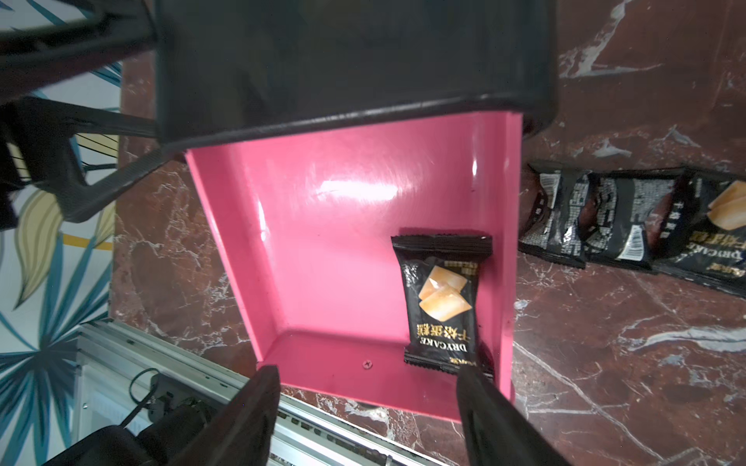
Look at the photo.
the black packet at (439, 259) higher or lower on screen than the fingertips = Higher
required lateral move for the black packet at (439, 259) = Right
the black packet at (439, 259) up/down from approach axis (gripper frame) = Up: 0.8 cm
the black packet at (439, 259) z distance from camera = 14.6 cm
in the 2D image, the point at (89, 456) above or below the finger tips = Below
